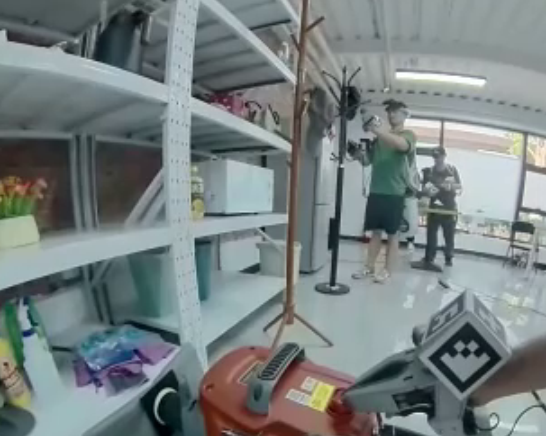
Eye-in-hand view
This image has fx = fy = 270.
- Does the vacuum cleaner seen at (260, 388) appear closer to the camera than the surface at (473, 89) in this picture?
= yes
